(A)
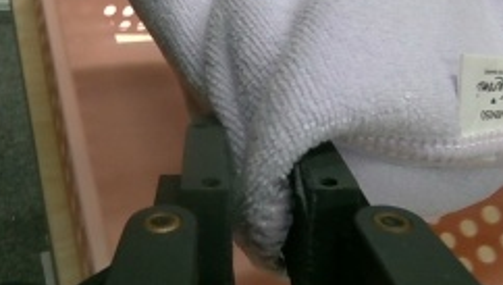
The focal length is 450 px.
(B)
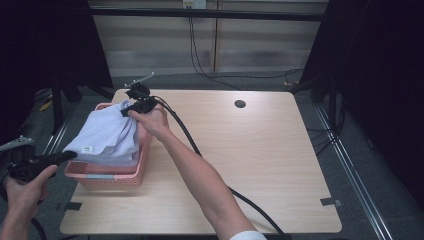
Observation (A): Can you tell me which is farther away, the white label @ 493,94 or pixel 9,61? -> pixel 9,61
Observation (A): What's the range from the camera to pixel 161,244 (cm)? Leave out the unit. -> 6.5
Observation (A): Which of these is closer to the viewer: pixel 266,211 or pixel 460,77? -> pixel 266,211
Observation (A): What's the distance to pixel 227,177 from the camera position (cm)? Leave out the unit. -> 8.2
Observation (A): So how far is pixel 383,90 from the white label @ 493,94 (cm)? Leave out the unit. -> 6.2
